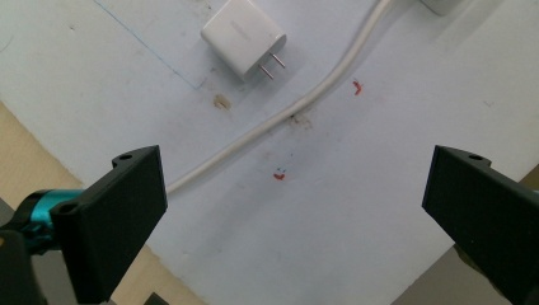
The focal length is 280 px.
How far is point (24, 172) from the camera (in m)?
0.258
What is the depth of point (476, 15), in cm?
21.4
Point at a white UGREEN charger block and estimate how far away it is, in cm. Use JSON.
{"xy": [245, 37], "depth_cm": 20.5}
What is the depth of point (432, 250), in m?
0.228
